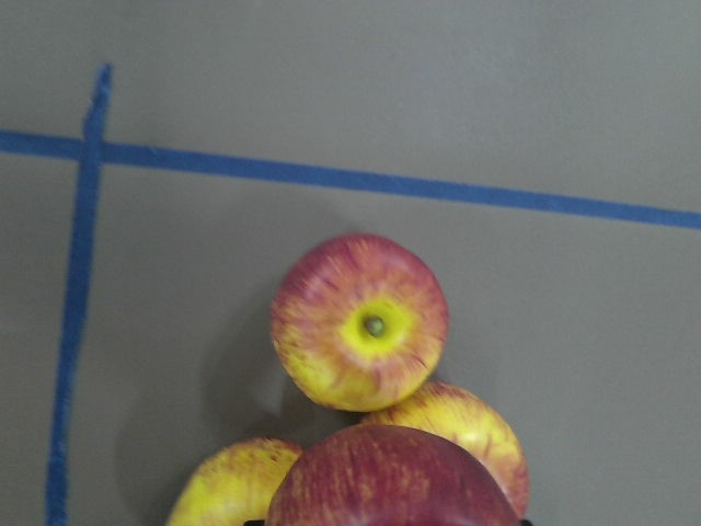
<question>The dark apple at (x=389, y=482) — depth?</question>
<answer>About 12.9 cm.</answer>
<question>Please tell me the depth of the spot at (x=34, y=307) as seen from the camera.</question>
<answer>Depth: 21.7 cm.</answer>
<question>Estimate the camera's range to the spot at (x=510, y=262).</question>
<answer>Its depth is about 26.3 cm.</answer>
<question>Is the spot at (x=181, y=357) nearer the camera than the spot at (x=563, y=31), or is it the reverse?</question>
<answer>The spot at (x=181, y=357) is closer to the camera.</answer>
<question>Could you estimate how far the spot at (x=520, y=243) is from the camera?</question>
<answer>Roughly 26.4 cm.</answer>
<question>Based on this photo, what's the distance between the spot at (x=181, y=357) and the spot at (x=510, y=262)?</question>
<answer>Close to 16.8 cm.</answer>
<question>How far back from the lens is the spot at (x=616, y=422)?</question>
<answer>About 27.8 cm.</answer>
